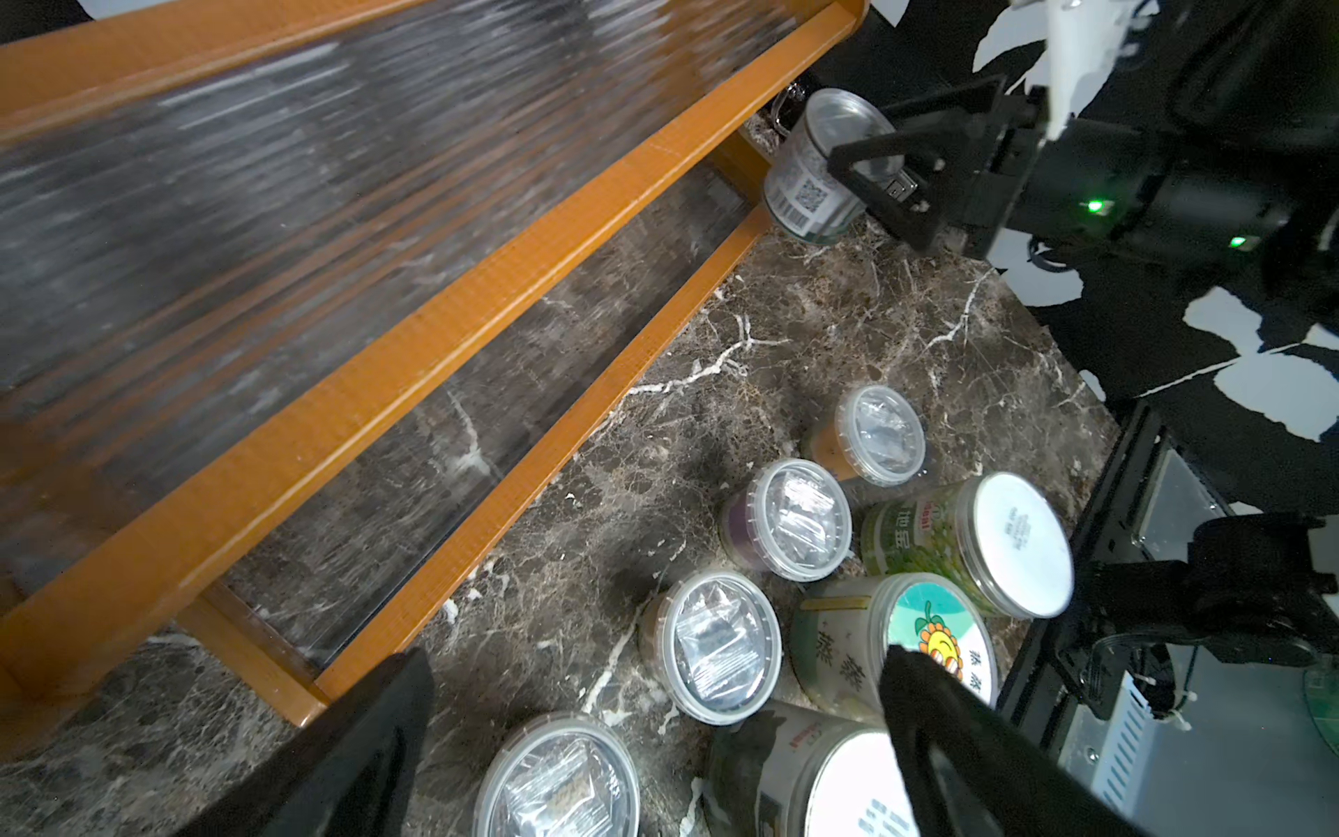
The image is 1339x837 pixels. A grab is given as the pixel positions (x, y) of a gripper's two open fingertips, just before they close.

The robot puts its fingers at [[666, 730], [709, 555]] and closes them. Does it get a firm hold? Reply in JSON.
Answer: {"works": true}

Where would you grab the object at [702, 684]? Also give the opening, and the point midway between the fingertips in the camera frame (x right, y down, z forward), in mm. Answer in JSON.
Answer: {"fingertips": [[681, 728], [706, 561]], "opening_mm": 82, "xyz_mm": [21, 124, 268]}

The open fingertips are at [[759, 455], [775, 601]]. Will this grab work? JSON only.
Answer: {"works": true}

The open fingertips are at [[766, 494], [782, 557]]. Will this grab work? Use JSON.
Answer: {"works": false, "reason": "too_narrow"}

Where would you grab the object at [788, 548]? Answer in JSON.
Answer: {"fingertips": [[754, 456], [796, 600]]}

